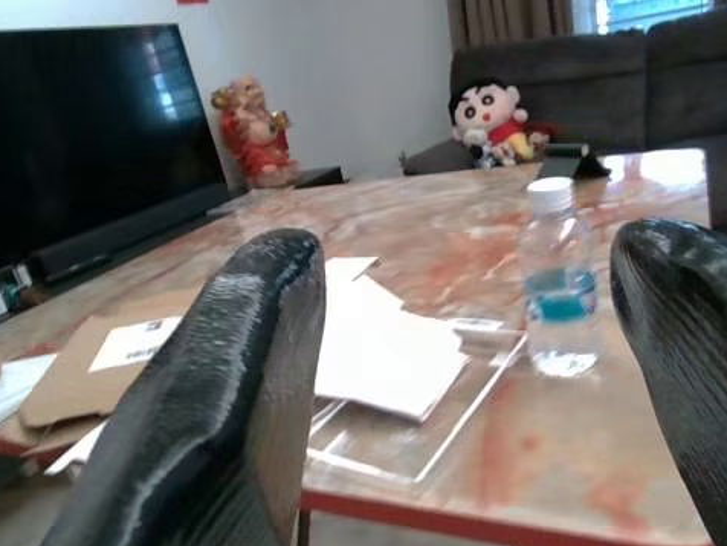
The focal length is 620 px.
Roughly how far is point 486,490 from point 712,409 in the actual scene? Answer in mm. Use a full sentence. The actual distance between point 486,490 and point 712,409 is close to 287 millimetres.
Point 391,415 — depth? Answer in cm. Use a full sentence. In this image, the depth of point 391,415 is roughly 42.6 centimetres.
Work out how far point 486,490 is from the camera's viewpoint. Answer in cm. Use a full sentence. Point 486,490 lies at roughly 33.4 centimetres from the camera.
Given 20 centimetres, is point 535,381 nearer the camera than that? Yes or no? no
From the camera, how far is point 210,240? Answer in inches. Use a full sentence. Seen from the camera, point 210,240 lies at a depth of 42.5 inches.
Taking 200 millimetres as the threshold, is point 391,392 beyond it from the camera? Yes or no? yes
